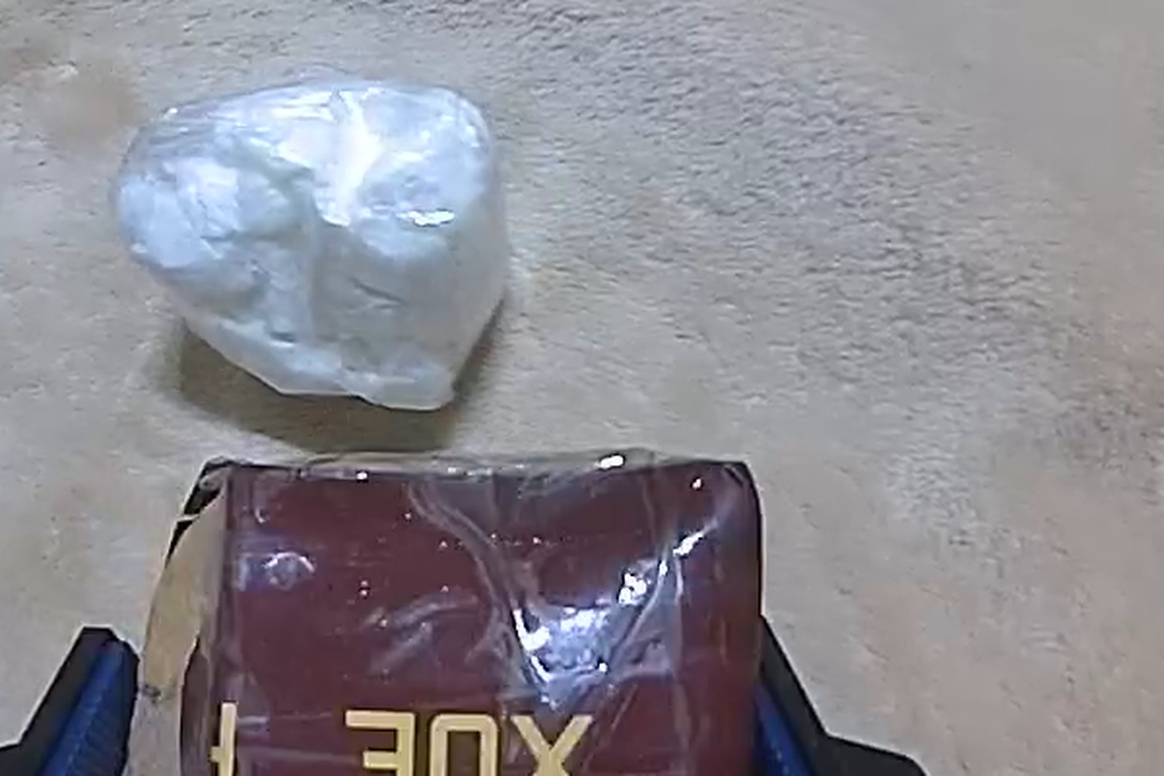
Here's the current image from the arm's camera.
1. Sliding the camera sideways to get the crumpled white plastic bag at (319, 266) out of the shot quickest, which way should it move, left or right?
right
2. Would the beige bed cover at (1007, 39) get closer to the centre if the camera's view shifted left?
no
